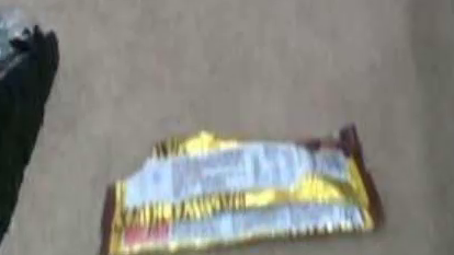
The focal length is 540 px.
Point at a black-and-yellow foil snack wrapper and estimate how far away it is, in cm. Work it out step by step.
Pixel: (240, 194)
Edges: (106, 202), (366, 172)
Apparent size = √((366 − 106)² + (202 − 172)²) = 262 px
True size ≈ 20.4 cm
Depth = focal length × true size ÷ apparent size = 540 × 20.4 ÷ 262 = 42.0 cm
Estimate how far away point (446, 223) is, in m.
0.40
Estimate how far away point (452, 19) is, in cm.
53.6
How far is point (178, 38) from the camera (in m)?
0.53
